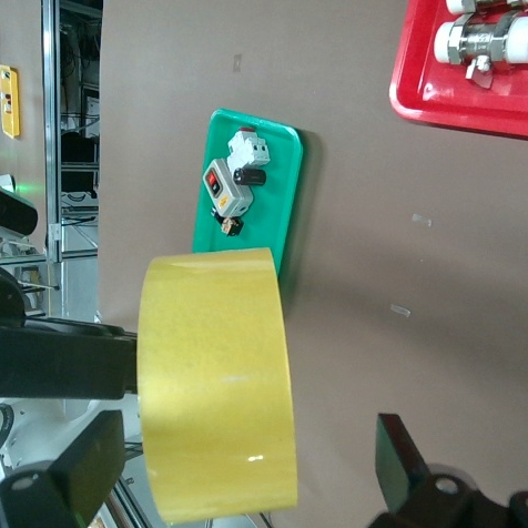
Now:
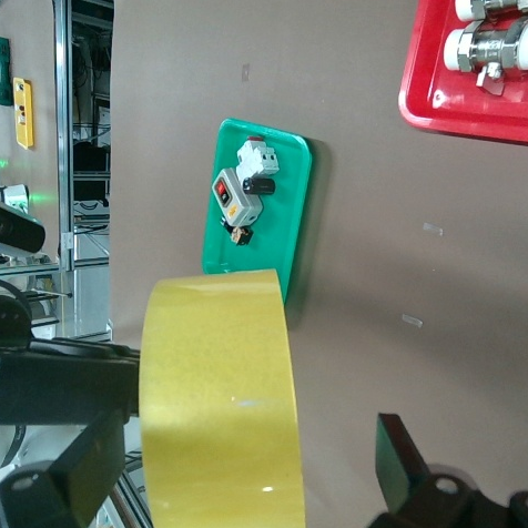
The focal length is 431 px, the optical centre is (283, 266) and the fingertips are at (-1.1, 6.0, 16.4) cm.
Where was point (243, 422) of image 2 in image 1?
[238, 388]
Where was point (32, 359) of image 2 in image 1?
[29, 334]
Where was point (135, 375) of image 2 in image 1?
[132, 349]
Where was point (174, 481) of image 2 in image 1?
[169, 451]
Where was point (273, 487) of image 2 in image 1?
[265, 455]
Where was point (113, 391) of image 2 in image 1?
[109, 366]
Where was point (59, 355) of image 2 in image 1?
[54, 332]
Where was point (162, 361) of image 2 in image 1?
[159, 331]
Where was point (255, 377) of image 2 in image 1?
[250, 347]
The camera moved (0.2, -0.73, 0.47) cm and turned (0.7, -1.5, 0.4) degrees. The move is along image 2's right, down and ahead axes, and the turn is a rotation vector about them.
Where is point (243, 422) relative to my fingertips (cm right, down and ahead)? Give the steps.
Same point in image 1: (238, 388)
Lens distortion: small
With the camera's turn undone = (238, 388) rotated by (-0.7, 1.5, -0.4) degrees = (250, 394)
Disparity in y = 394 - 422 = -28 px
Pixels from centre = 394 - 266 = 128 px
Depth = (focal length * move down - pixels from centre * move ahead) / disparity = (431 * (-0.73) - 128 * 0.47) / (-28) = (-314.63 - 60.16) / (-28) = -374.79 / (-28) = 13.4 cm
Right of the camera = (x - centre x) * depth / focal length = (243 - 283) * 13.4 / 431 = -1.2 cm
Down from the camera = (y - centre y) * depth / focal length = (422 - 266) * 13.4 / 431 = 4.9 cm
Offset = (right, down, depth) - fingertips = (-1.2, 4.9, 13.4) - (-1.1, 6.0, 16.4) = (-0.1, -1.1, -3.0) cm
Is that point where the fingertips would close? maybe
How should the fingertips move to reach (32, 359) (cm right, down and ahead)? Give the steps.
Same point in image 1: (29, 334)
Lens distortion: small
With the camera's turn undone = (29, 334) rotated by (-0.7, 1.5, -0.4) degrees = (44, 340)
Disparity in y = 340 - 359 = -19 px
Pixels from centre = 340 - 266 = 74 px
Depth = (focal length * move down - pixels from centre * move ahead) / disparity = (431 * (-0.73) - 74 * 0.47) / (-19) = (-314.63 - 34.78) / (-19) = -349.41 / (-19) = 18.4 cm
Right of the camera = (x - centre x) * depth / focal length = (32 - 283) * 18.4 / 431 = -10.7 cm
Down from the camera = (y - centre y) * depth / focal length = (359 - 266) * 18.4 / 431 = 4.0 cm
Offset = (right, down, depth) - fingertips = (-10.7, 4.0, 18.4) - (-1.1, 6.0, 16.4) = (-9.6, -2.0, 2.0) cm
Is that point where the fingertips would close? no
